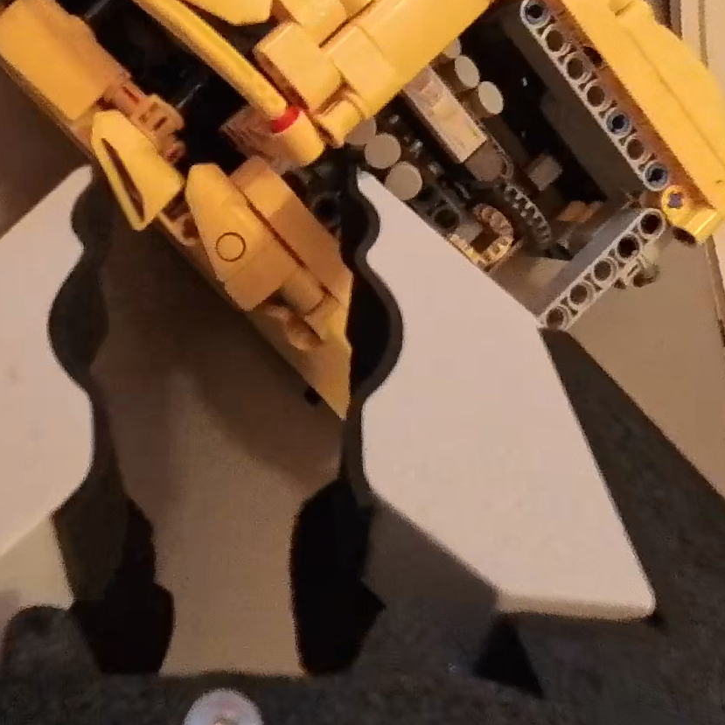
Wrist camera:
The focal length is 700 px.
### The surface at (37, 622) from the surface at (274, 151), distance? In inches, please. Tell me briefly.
Roughly 3.7 inches.

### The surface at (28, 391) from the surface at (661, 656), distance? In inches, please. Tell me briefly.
Roughly 2.6 inches.

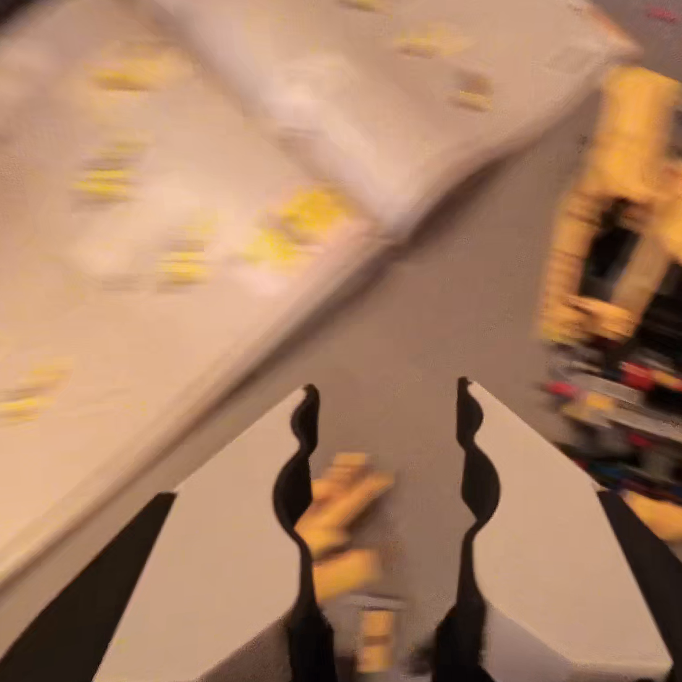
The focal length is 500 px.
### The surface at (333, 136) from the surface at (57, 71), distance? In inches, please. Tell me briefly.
Roughly 5.0 inches.

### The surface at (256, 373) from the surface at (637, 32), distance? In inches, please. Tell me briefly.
Roughly 14.5 inches.

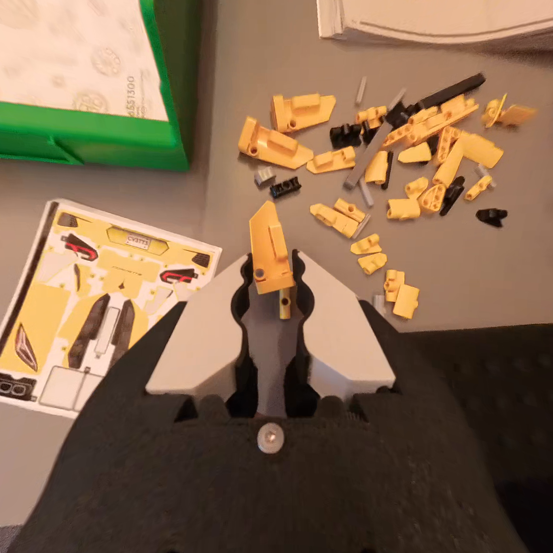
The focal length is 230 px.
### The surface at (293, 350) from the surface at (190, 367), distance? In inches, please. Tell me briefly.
Roughly 4.5 inches.

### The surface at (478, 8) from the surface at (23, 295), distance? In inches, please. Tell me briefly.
Roughly 16.7 inches.

